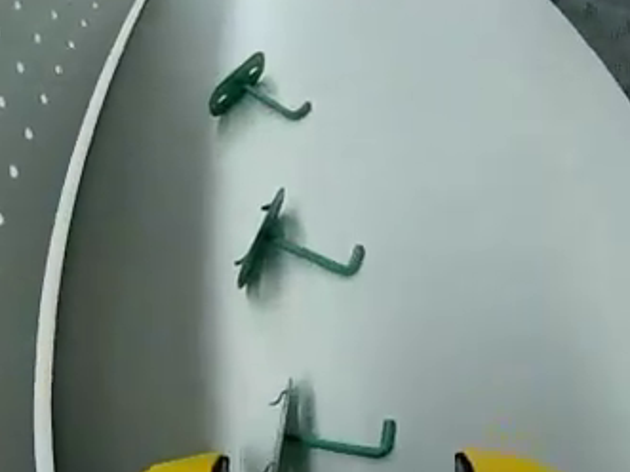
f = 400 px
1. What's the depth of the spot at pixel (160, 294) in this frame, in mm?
169 mm
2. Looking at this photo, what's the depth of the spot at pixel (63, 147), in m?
0.197 m
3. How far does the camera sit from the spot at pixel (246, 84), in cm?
21.0 cm
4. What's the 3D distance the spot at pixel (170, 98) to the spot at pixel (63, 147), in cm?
7.2 cm
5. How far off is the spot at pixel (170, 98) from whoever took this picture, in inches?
9.0 in
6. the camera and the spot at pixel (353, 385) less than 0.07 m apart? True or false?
False
